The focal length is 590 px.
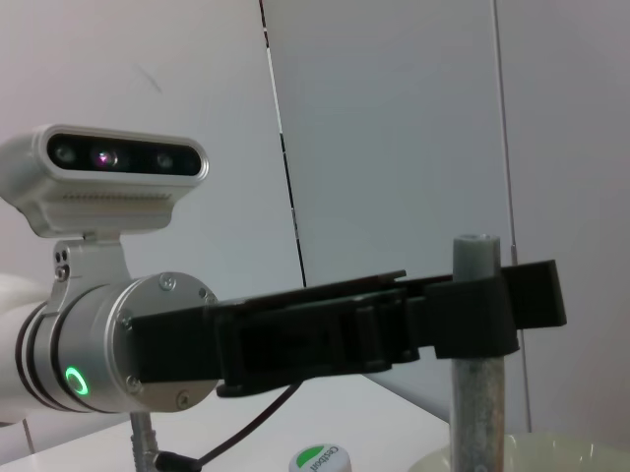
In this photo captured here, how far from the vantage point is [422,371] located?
711 mm

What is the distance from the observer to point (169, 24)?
0.773m

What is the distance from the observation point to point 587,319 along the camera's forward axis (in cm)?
50.2

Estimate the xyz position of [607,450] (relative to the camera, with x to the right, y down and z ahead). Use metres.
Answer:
(0.232, 0.173, 0.487)

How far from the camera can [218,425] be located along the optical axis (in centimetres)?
74.7

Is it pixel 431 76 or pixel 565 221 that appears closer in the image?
pixel 565 221

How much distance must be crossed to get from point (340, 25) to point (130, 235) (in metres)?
0.372

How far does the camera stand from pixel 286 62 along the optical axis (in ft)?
2.661

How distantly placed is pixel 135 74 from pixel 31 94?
0.123 m

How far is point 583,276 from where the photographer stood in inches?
19.53

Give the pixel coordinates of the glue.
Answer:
(479, 414)

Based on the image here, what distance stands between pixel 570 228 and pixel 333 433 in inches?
14.05

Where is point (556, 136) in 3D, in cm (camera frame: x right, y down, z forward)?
(19.1, -8.2, 48.7)

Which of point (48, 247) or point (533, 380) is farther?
point (48, 247)

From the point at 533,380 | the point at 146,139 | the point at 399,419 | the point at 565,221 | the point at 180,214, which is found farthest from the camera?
the point at 180,214

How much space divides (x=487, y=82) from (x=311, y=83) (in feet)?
0.961

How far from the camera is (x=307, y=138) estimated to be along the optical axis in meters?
0.811

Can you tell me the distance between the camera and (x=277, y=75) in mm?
840
